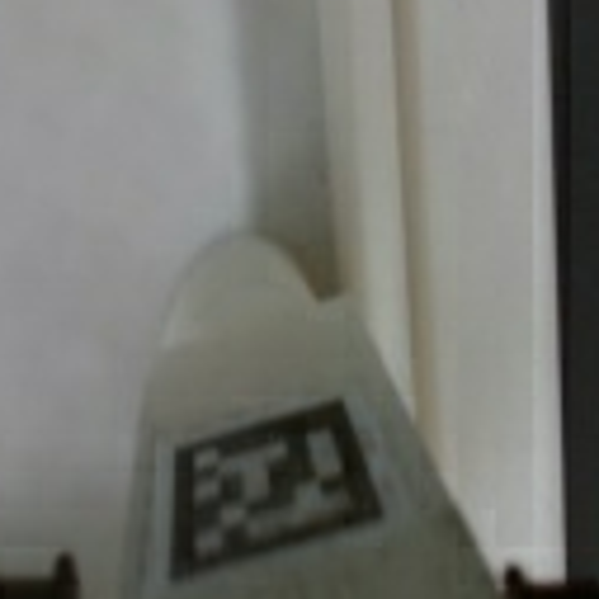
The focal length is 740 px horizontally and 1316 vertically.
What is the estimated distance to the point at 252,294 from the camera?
0.423 feet

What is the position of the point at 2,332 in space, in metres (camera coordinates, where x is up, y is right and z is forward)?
(-0.003, -0.054, 0.132)

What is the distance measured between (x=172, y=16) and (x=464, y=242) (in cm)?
5.5

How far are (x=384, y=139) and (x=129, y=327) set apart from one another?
0.172 feet

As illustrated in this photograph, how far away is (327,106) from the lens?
0.136 metres

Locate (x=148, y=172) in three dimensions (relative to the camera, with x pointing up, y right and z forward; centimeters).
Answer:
(1.3, -2.7, 13.4)

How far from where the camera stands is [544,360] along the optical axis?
0.123 meters

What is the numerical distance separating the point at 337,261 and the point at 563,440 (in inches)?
2.08

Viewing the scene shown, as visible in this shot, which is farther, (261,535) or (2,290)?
(2,290)

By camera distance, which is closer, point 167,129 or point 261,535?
point 261,535

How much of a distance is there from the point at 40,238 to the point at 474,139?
7.5 cm

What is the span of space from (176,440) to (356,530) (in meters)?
0.024

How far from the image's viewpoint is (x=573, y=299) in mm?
153

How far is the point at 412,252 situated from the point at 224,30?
0.042 metres

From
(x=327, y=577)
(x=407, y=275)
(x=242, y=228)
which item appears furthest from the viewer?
(x=242, y=228)

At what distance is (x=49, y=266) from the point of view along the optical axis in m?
0.132

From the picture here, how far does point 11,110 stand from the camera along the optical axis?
12.8 cm

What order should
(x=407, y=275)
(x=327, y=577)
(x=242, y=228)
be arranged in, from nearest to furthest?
(x=327, y=577) < (x=407, y=275) < (x=242, y=228)

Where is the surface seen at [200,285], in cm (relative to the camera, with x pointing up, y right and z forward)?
(0.1, -1.8, 13.4)

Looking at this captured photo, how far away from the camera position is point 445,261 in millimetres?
118

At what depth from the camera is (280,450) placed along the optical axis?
81 mm

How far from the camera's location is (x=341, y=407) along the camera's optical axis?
0.282 feet

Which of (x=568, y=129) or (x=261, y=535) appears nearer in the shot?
(x=261, y=535)
